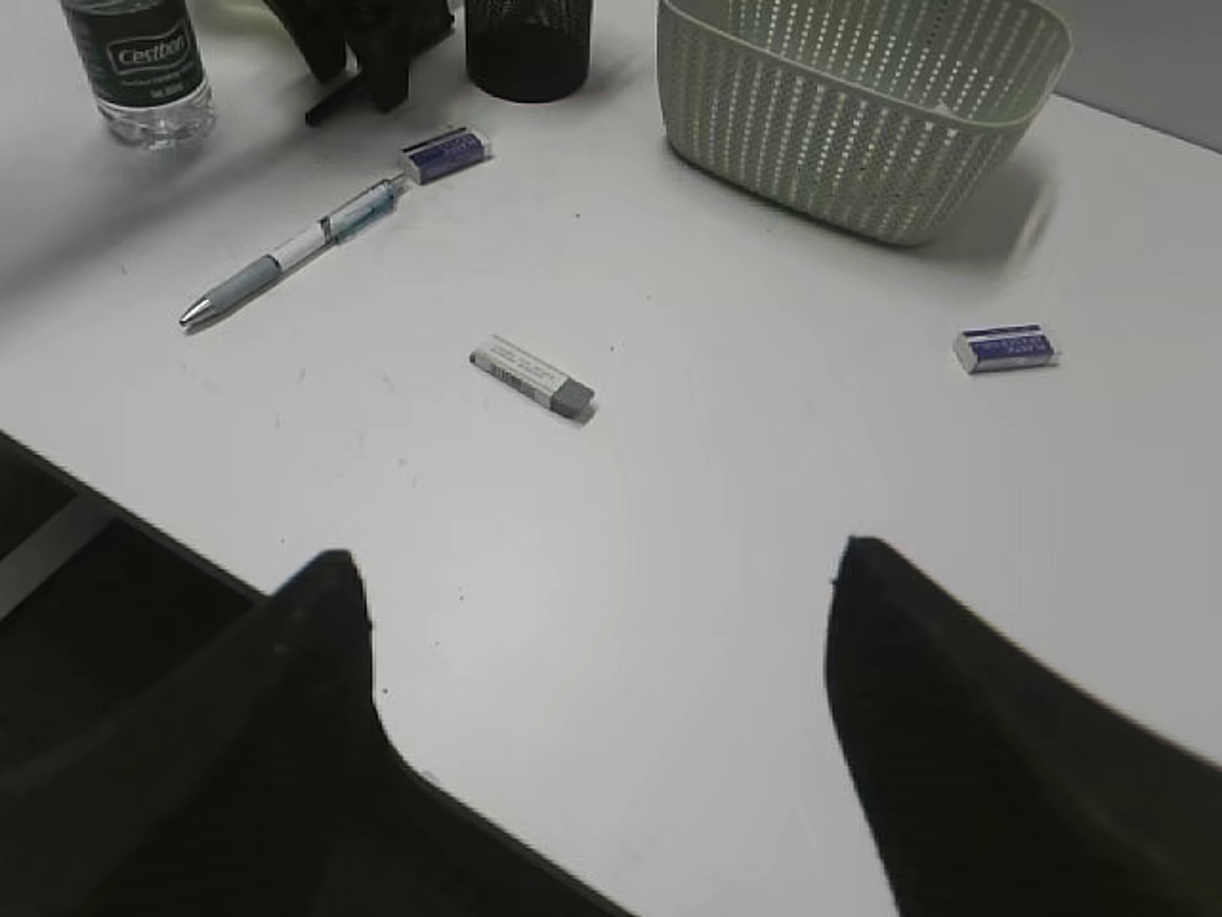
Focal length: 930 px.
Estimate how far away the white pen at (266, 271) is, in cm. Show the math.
Actual span: about 14.0 cm
Edge pixels: (181, 326), (405, 183)
Apparent span = sqrt((405 - 181)^2 + (326 - 183)^2) = 266 px
Depth = focal length * actual span / apparent span = 930 * 14.0 / 266 = 48.9 cm
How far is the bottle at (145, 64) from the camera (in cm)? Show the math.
Actual span: about 5.3 cm
Edge pixels: (91, 81), (197, 50)
Apparent span = sqrt((197 - 91)^2 + (81 - 50)^2) = 110 px
Depth = focal length * actual span / apparent span = 930 * 5.3 / 110 = 44.8 cm
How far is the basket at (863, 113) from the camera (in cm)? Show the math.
Actual span: about 18.7 cm
Edge pixels: (665, 122), (1030, 122)
Apparent span = 1030 - 665 = 365 px
Depth = focal length * actual span / apparent span = 930 * 18.7 / 365 = 47.6 cm
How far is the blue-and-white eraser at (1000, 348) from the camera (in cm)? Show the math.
Actual span: about 4.8 cm
Edge pixels: (957, 353), (1054, 343)
Apparent span = sqrt((1054 - 957)^2 + (353 - 343)^2) = 98 px
Depth = focal length * actual span / apparent span = 930 * 4.8 / 98 = 45.6 cm
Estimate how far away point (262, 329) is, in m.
0.436
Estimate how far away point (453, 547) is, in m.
0.374
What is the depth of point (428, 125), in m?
0.542
